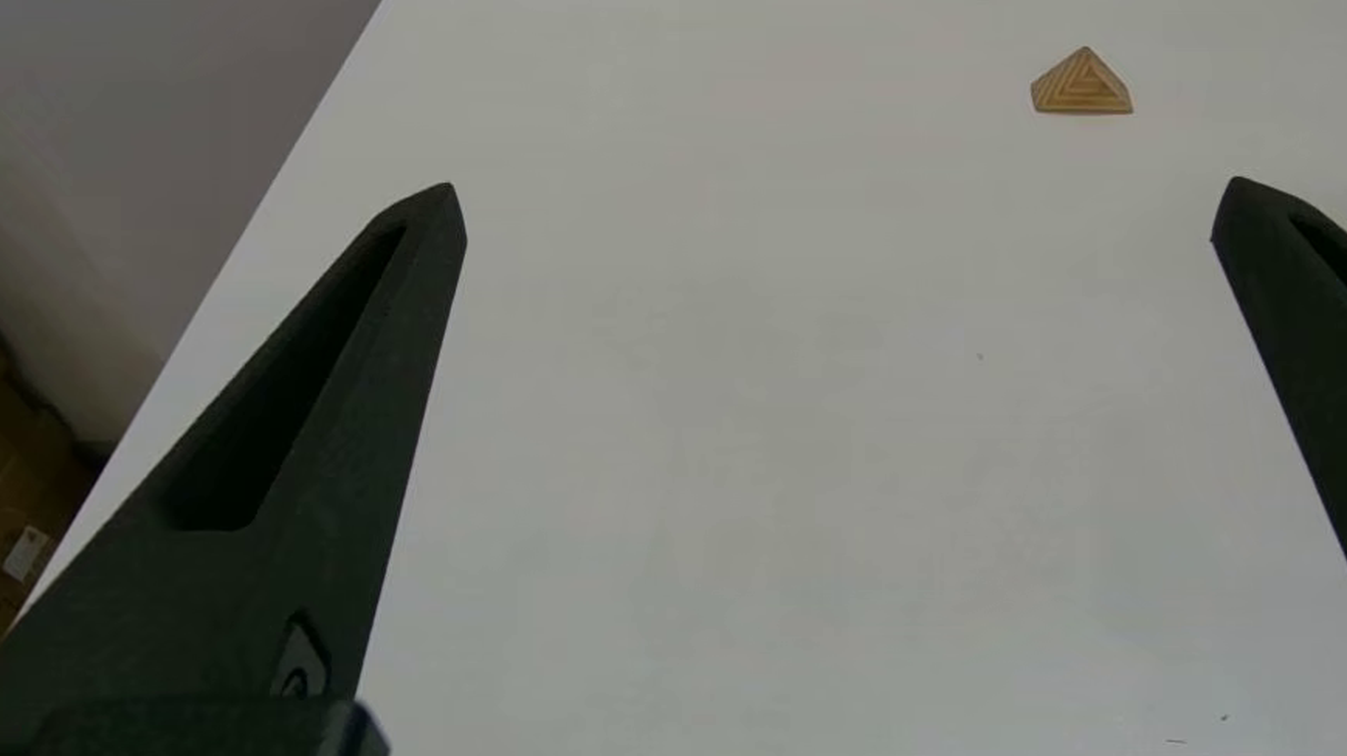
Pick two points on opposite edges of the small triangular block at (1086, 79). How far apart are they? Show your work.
Actual size ≈ 4.0 cm
Edges: (1037, 79), (1119, 79)
Apparent size = 1119 - 1037 = 82 px
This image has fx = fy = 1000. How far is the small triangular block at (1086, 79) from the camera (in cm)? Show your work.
Depth = focal length · actual size / apparent size = 1000 · 4.0 / 82 = 48.8 cm
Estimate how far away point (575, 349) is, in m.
0.389
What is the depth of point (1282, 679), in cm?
28.3
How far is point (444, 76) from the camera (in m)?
0.544
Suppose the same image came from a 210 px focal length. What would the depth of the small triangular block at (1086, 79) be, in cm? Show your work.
Depth = focal length · actual size / apparent size = 210 · 4.0 / 82 = 10.2 cm
